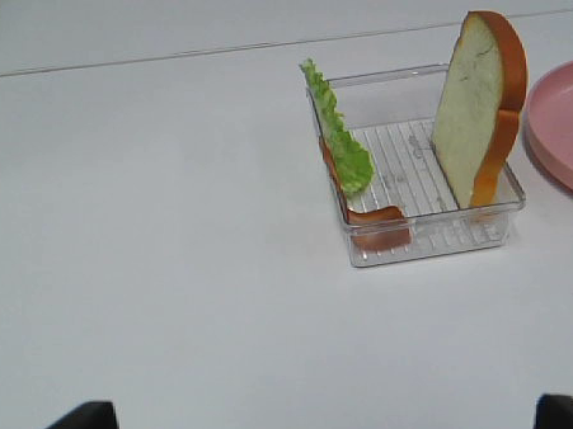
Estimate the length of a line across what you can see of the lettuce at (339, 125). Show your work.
Actual span ≈ 10.7 cm
Opposite edges: (320, 73), (362, 189)
Apparent span = √((362 − 320)² + (189 − 73)²) = 123 px
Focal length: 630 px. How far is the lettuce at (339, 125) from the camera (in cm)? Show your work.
Distance from the camera = focal length × actual span ÷ apparent span = 630 × 10.7 ÷ 123 = 54.8 cm
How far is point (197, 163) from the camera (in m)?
0.566
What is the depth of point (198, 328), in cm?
44.4
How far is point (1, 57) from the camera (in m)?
0.696
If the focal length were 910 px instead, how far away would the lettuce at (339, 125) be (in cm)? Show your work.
Distance from the camera = focal length × actual span ÷ apparent span = 910 × 10.7 ÷ 123 = 79.2 cm
